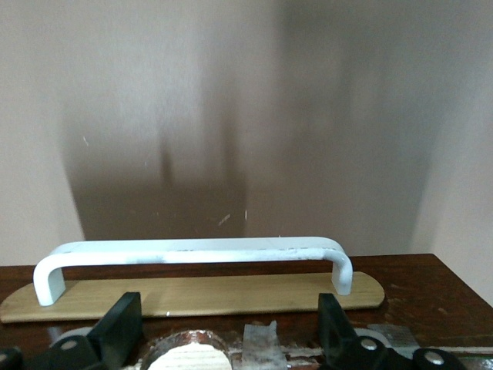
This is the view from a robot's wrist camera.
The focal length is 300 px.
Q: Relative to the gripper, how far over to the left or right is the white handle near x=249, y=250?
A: 10mm to the right.
